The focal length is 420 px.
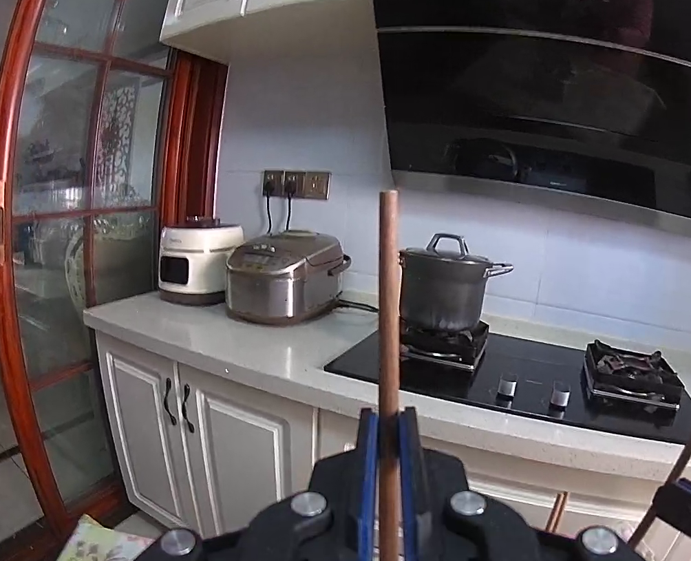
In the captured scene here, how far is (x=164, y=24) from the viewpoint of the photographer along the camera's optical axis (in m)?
1.11

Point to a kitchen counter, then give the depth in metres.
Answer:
[267,339], 0.975 metres

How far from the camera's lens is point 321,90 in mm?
1304

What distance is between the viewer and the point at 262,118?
1417 millimetres

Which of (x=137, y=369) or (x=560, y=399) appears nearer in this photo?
(x=560, y=399)

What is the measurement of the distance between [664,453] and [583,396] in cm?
22.7

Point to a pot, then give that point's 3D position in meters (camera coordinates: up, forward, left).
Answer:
(446,284), at (-0.007, 0.854, -0.206)

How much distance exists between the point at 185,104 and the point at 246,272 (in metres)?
0.83

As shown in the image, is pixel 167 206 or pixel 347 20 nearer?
pixel 347 20

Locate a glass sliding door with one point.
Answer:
(67, 292)

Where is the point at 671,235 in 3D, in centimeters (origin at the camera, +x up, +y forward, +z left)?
(14.6, 91.3, -88.5)

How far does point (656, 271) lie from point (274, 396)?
1.04m

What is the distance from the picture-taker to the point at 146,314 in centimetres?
109.8

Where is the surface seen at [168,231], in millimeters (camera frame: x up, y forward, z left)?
(150, 1170, 522)

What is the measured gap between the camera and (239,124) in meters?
1.47

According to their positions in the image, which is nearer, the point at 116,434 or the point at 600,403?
the point at 600,403

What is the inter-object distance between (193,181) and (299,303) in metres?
0.78

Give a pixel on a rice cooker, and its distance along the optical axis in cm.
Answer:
(288, 277), 102.8 cm

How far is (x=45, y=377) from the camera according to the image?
1.10m

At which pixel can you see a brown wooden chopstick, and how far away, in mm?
(388, 312), 133 mm

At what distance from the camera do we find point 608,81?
72.6 cm

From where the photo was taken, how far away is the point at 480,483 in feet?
2.15
